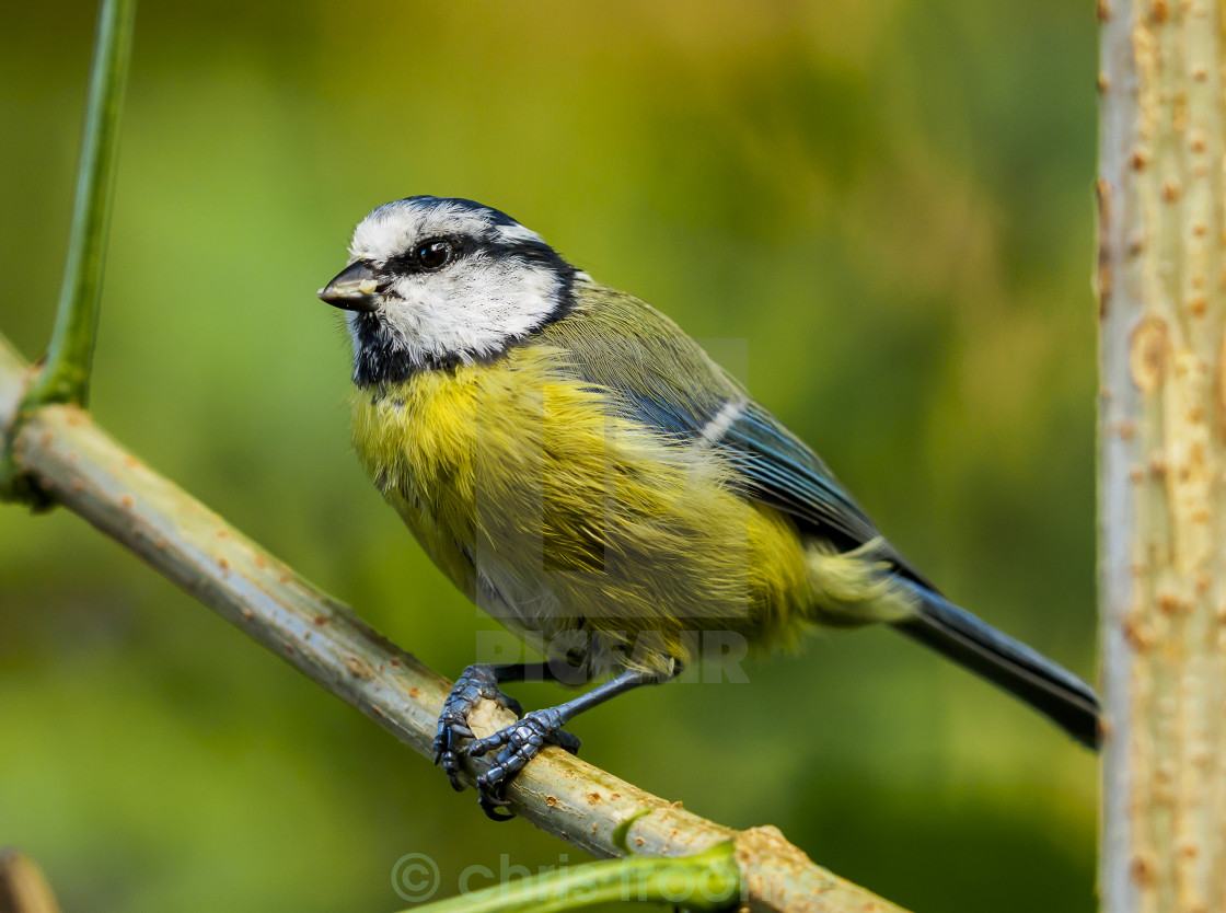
Between the surface at (625, 725) and the bird, the one that lies farther from the camera is the surface at (625, 725).
In the depth comparison of the surface at (894, 94) and the surface at (970, 753), the closer one is the surface at (970, 753).
The camera depth at the surface at (195, 663) is 19.1 centimeters.
The distance from the surface at (625, 725) to the bird at (605, 484) is 4.5 centimeters.
